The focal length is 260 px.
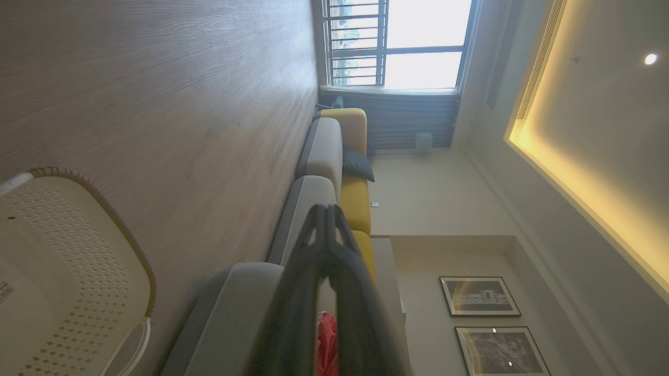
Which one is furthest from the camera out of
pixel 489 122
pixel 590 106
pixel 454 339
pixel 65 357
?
pixel 489 122

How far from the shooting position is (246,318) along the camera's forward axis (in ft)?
2.144

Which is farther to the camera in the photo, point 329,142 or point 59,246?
point 329,142

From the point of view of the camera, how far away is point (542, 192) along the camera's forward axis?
2.577 metres

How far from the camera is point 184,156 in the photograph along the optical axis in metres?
0.759

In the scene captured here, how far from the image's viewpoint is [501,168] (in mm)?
3228

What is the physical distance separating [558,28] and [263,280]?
3.848m

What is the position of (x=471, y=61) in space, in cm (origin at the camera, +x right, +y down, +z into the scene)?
(194.8, -166.5, 351.0)

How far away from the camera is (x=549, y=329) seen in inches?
81.79

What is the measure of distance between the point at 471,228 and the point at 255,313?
2.624 metres

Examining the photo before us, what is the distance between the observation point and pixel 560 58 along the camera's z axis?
2669 millimetres

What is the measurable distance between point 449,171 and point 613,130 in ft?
5.656

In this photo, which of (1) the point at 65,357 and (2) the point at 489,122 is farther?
(2) the point at 489,122

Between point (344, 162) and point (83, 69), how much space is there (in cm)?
247.3

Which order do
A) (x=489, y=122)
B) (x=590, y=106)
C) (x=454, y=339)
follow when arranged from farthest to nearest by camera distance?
1. (x=489, y=122)
2. (x=590, y=106)
3. (x=454, y=339)

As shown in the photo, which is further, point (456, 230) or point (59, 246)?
point (456, 230)

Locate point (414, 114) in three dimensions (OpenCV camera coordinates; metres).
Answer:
(1.258, -1.013, 3.891)

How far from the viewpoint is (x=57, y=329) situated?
38.3 cm

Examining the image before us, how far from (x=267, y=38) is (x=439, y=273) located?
8.367 ft

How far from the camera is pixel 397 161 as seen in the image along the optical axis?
152.37 inches

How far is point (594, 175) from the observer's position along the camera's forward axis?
7.358 feet

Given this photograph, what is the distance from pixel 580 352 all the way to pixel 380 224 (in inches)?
73.15

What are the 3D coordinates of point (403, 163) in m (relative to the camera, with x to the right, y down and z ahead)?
(1.073, -0.255, 3.812)
